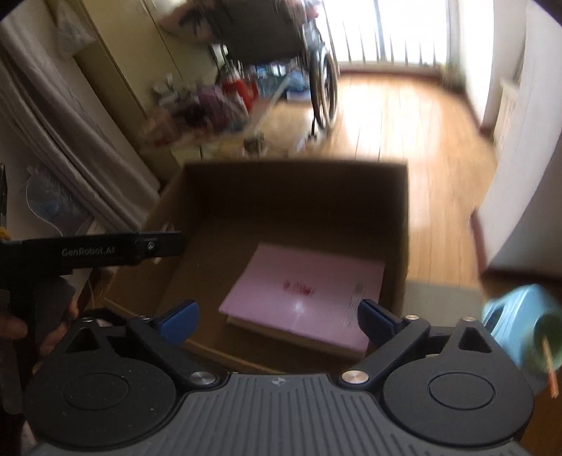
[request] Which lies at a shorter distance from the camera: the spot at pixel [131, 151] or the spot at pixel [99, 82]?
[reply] The spot at pixel [99, 82], by the look of it.
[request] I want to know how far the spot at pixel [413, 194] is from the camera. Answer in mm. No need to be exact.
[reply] Its depth is about 1054mm.
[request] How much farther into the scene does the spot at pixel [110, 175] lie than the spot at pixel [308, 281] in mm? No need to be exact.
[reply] By about 607mm.
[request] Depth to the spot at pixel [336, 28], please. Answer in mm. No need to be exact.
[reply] Estimated at 1486mm.
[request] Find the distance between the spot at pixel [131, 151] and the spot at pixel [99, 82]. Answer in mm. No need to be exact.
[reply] It's about 440mm.
